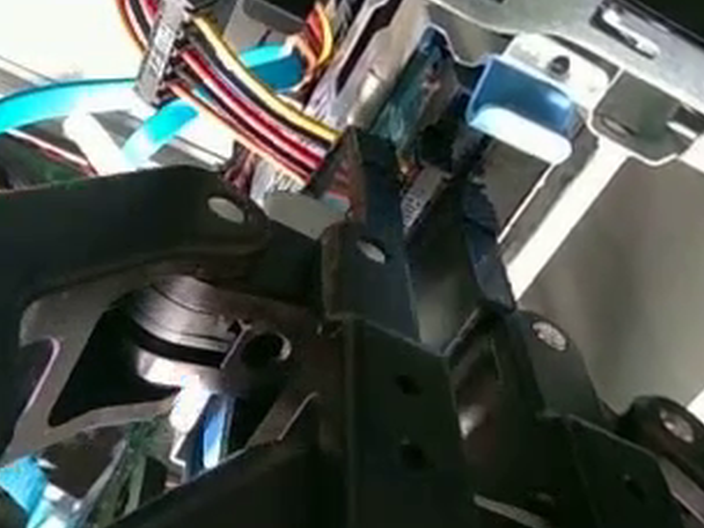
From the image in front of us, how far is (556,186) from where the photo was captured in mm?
158

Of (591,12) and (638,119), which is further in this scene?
(638,119)

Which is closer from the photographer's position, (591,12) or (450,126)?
(591,12)

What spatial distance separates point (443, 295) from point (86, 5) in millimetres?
204

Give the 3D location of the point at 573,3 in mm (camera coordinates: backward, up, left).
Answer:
(-124, 35, -30)

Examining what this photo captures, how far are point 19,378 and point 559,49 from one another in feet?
0.312

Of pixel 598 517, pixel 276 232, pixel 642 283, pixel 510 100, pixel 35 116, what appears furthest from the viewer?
pixel 642 283

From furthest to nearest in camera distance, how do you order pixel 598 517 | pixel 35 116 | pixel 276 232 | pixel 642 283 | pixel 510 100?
pixel 642 283, pixel 35 116, pixel 510 100, pixel 276 232, pixel 598 517

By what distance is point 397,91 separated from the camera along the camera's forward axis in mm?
154

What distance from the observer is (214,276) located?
0.106 metres

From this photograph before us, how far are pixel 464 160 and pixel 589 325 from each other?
11.7cm

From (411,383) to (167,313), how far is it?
0.030 m

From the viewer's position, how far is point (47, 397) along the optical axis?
9.2 cm

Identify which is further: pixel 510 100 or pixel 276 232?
pixel 510 100

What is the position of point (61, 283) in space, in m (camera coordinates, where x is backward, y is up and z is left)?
(-0.086, -0.002, 0.027)

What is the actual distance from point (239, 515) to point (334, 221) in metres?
0.058

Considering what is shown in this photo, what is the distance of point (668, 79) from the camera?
0.130 metres

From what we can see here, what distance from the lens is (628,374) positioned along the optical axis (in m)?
0.229

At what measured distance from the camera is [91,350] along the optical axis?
103 millimetres

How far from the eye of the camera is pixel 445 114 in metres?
0.152

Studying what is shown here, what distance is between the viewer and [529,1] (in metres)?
0.124

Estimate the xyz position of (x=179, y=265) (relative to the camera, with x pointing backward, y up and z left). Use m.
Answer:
(-0.099, 0.000, 0.019)

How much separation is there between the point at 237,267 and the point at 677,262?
0.488 feet
